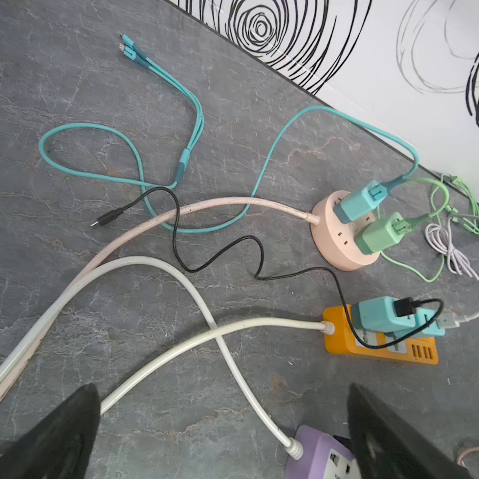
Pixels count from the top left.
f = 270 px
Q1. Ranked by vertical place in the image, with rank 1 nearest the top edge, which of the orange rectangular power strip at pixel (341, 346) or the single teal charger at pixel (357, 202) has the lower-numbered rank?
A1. The single teal charger

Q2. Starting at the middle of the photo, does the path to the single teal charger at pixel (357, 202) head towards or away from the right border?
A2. Towards

